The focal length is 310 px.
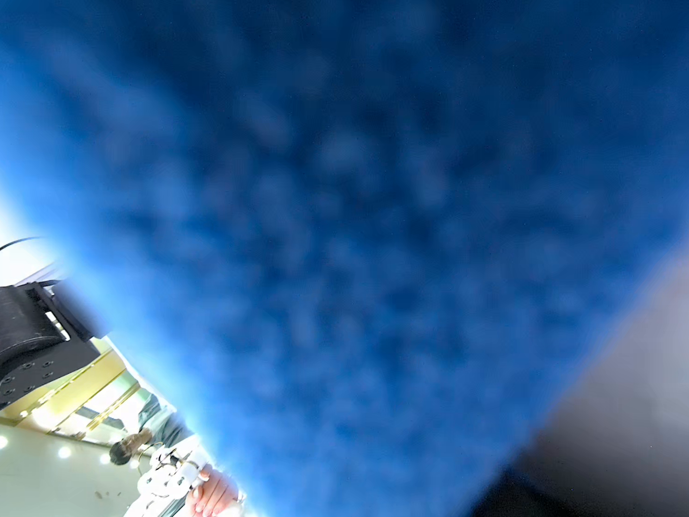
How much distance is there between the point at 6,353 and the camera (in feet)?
0.82

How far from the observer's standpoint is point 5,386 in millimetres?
247

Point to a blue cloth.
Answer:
(363, 223)

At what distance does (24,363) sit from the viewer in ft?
0.84

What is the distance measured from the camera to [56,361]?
280mm

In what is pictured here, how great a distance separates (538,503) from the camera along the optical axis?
7.8 centimetres
